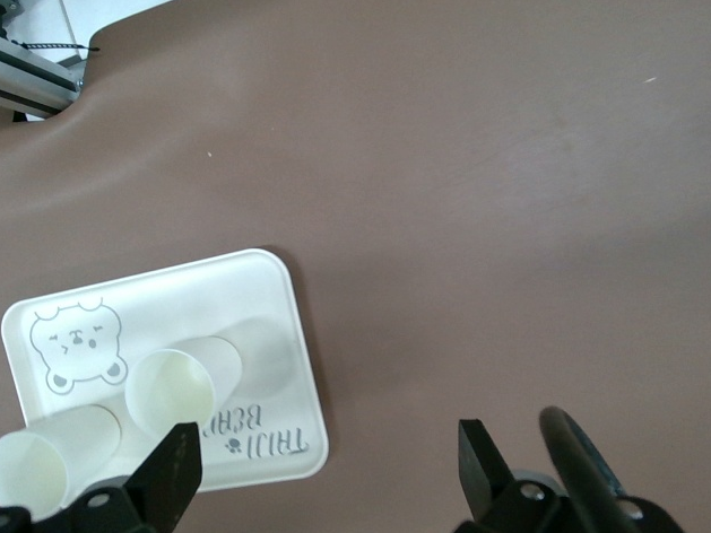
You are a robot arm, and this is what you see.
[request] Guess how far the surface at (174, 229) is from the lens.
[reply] Roughly 41.9 centimeters.
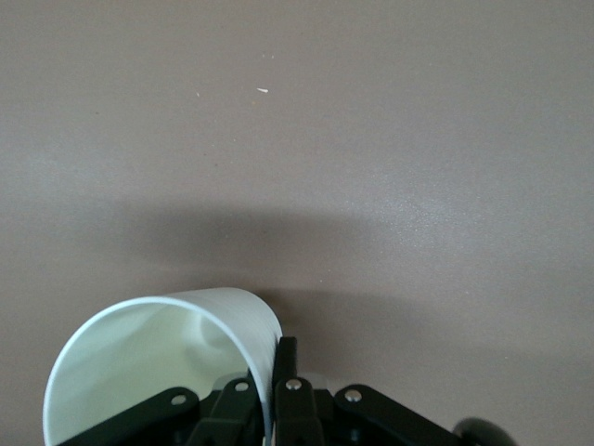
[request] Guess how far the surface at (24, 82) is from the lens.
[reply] Roughly 22.4 centimeters.
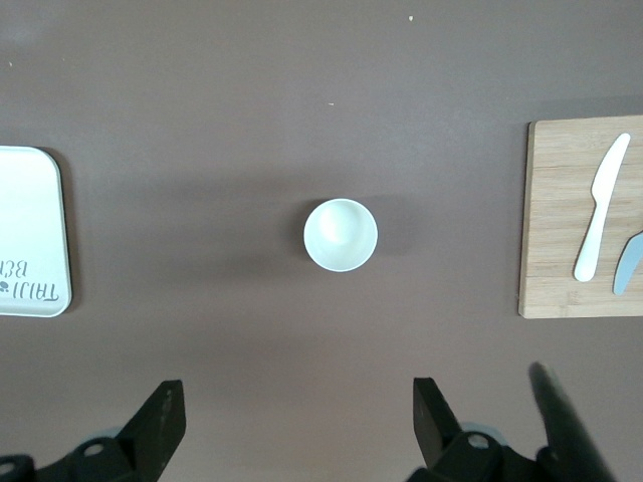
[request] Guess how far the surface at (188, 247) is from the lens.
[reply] Roughly 49.4 centimeters.
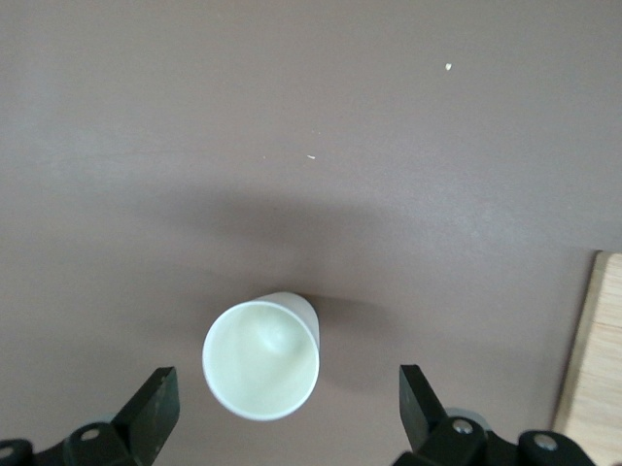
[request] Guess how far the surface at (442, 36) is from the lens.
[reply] Roughly 28.7 centimeters.
